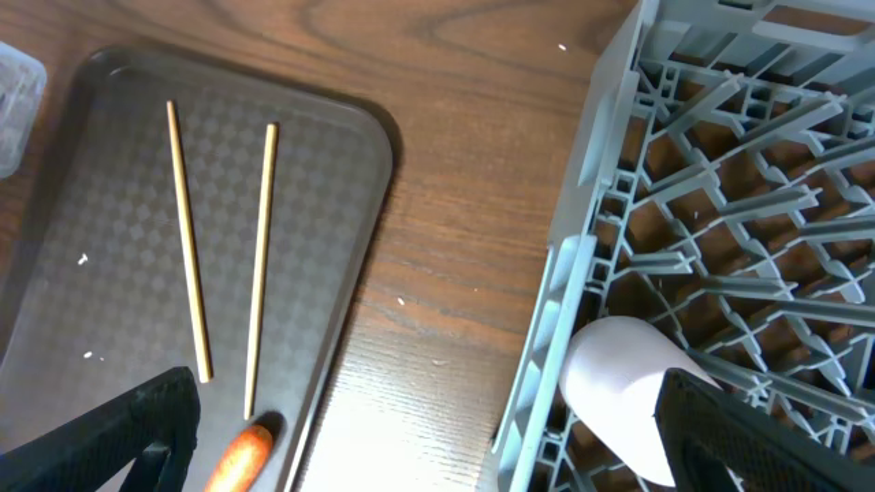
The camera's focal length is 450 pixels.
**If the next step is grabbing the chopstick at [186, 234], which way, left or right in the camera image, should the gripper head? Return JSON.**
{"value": "left"}

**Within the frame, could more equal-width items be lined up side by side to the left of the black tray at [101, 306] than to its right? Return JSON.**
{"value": "no"}

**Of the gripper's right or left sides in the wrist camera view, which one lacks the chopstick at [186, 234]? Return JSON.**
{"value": "right"}

